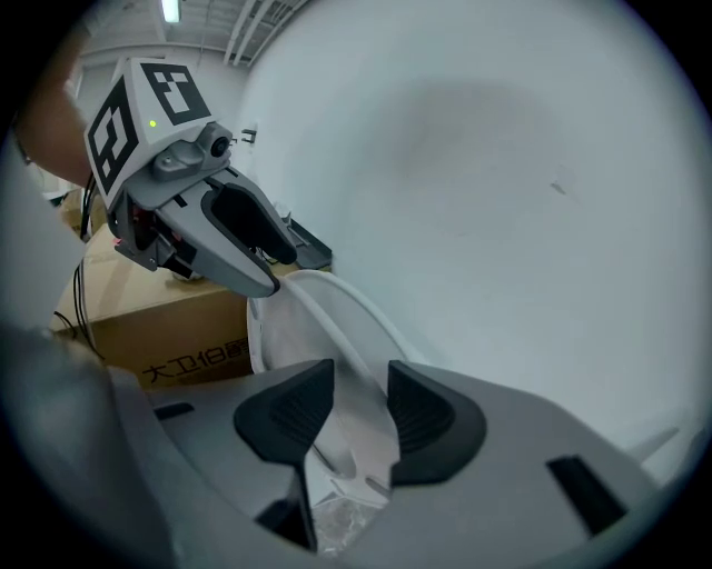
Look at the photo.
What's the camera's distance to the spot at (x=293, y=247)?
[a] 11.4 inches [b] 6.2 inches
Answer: [b] 6.2 inches
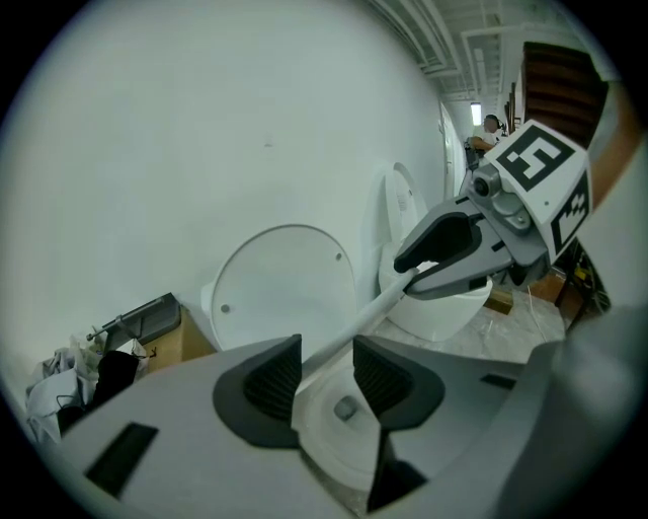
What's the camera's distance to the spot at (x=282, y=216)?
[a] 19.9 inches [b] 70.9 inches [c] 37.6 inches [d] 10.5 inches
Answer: [a] 19.9 inches
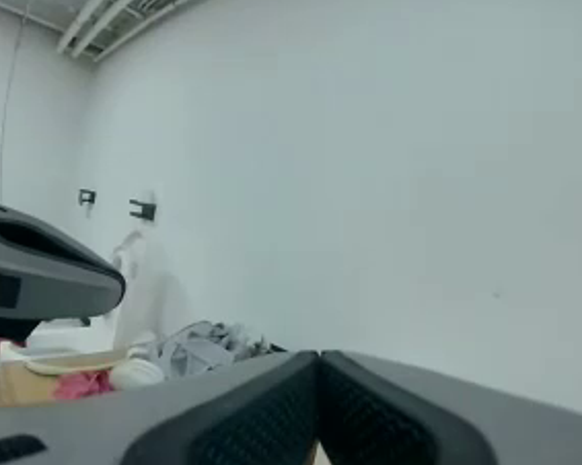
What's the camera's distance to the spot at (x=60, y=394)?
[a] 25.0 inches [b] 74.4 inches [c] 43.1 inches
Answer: [a] 25.0 inches
